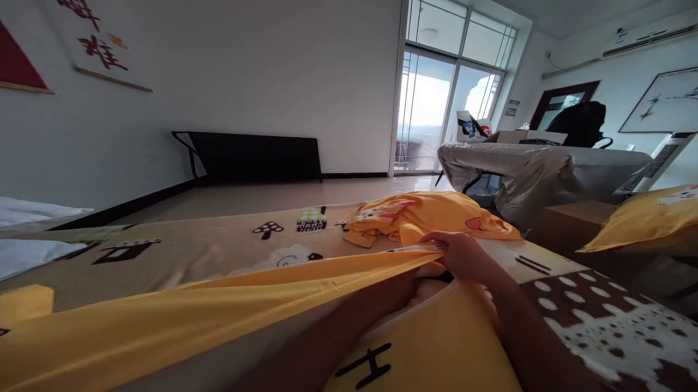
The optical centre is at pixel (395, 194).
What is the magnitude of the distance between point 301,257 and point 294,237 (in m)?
0.127

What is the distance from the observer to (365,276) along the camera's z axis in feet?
0.707

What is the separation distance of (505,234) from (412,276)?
479 millimetres

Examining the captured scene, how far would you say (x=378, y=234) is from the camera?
0.574 meters

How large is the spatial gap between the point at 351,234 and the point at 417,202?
250mm

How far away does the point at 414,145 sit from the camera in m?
3.020

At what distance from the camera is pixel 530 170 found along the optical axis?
36.67 inches

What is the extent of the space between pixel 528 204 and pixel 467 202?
634 mm

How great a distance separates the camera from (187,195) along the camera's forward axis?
5.359 ft

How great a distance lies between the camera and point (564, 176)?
84.1 centimetres

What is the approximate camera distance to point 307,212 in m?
0.739

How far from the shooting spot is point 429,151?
463.6cm

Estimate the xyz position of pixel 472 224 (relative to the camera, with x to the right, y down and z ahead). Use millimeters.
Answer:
(252, 129, 573)

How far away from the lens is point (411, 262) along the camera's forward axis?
0.238 metres

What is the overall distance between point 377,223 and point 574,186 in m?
1.005

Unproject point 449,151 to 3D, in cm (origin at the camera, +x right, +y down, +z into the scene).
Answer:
(45.0, -48.1, 147.6)

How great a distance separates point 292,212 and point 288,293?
0.624 m

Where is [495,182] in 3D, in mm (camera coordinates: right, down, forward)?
(1238, -205, 2184)
